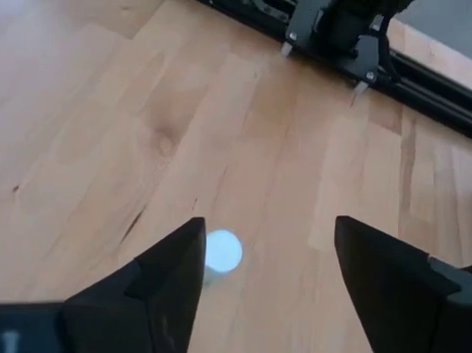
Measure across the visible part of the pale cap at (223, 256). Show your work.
Real size ≈ 2.9 cm
Opposite edges: (222, 276), (225, 230)
Size in the image = sqrt((225 - 222)^2 + (276 - 230)^2) = 46 px
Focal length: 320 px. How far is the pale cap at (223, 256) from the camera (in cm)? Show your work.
Distance from the camera = focal length * real size / size in the image = 320 * 2.9 / 46 = 20.2 cm
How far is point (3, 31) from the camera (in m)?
0.30
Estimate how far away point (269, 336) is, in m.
0.25
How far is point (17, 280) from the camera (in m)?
0.22
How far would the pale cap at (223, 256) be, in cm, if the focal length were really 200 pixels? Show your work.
Distance from the camera = focal length * real size / size in the image = 200 * 2.9 / 46 = 12.6 cm
